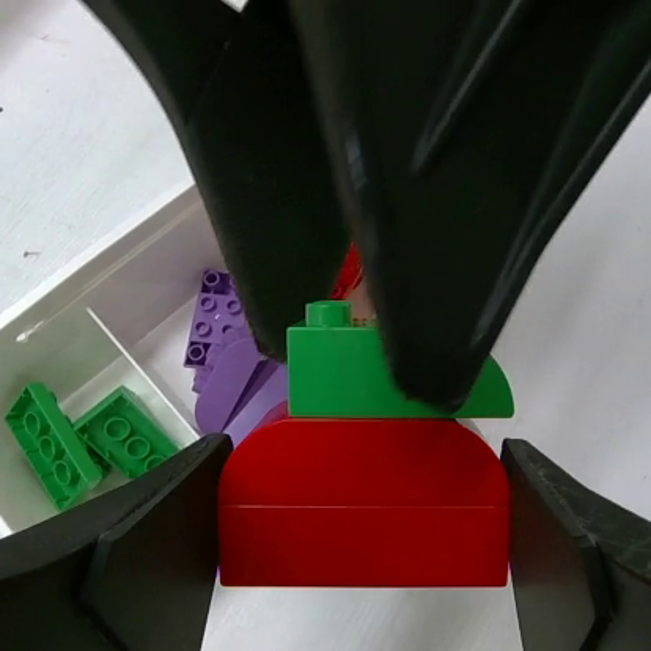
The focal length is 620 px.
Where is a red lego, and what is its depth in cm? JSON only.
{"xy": [327, 502], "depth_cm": 13.3}
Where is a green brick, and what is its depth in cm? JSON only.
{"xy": [118, 428], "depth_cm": 33.7}
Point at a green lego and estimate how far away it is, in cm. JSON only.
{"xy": [338, 373], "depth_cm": 13.0}
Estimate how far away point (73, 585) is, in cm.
7.6
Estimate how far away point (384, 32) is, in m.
0.078
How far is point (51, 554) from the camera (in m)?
0.078
